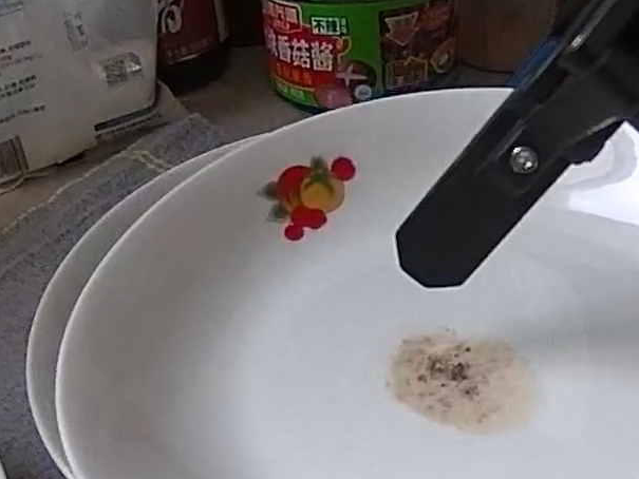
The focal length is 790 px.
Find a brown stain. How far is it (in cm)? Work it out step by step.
Location: (459, 367)
Edge pixels: (390, 369), (533, 397)
Size in the image = sqrt((533 - 390)^2 + (397 - 369)^2) = 146 px
Real size ≈ 3.4 cm
Depth = focal length * real size / size in the image = 790 * 3.4 / 146 = 18.4 cm
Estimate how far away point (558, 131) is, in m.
0.136
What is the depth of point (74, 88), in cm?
31.2
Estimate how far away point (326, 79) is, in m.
0.342
